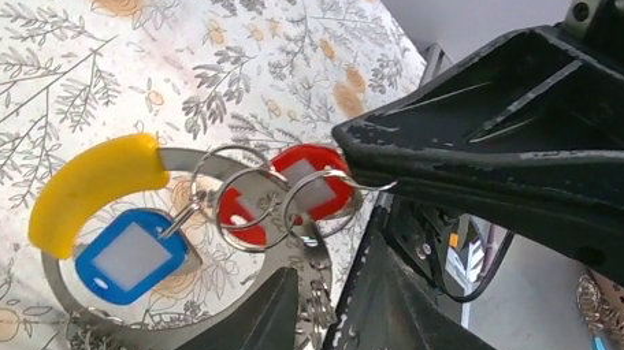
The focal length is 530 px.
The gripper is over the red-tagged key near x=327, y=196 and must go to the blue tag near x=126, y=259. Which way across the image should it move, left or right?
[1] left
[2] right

[1]

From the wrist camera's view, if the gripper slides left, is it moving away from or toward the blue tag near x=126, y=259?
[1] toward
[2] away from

[1]

